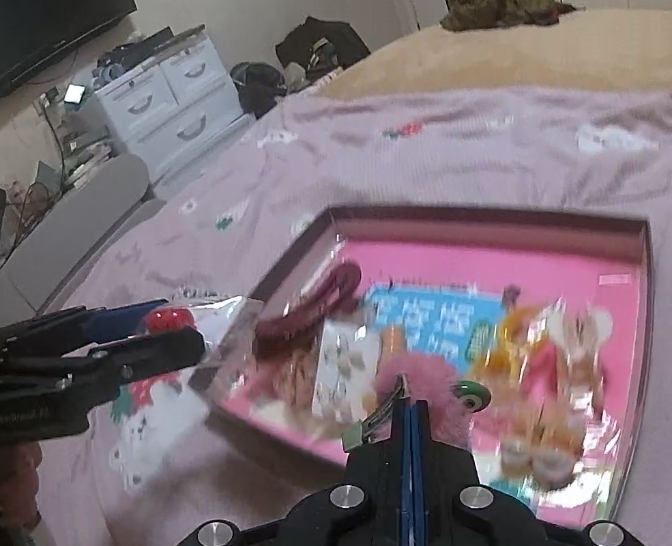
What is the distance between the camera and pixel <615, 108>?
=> 16in
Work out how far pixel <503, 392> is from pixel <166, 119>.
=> 61in
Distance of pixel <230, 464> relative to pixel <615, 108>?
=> 22in
